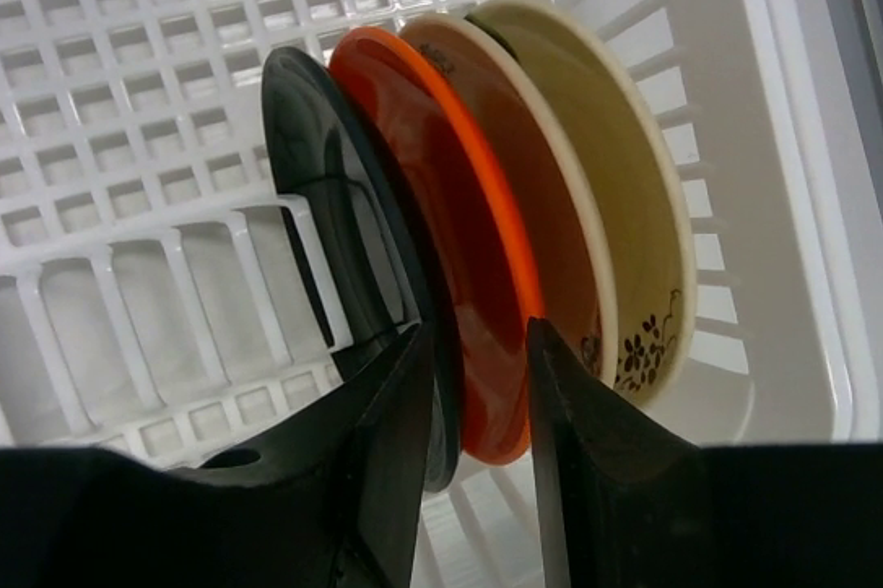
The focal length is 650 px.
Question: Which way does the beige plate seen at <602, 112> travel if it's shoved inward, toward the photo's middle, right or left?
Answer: left

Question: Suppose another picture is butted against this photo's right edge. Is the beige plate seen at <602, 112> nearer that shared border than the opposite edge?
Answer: yes

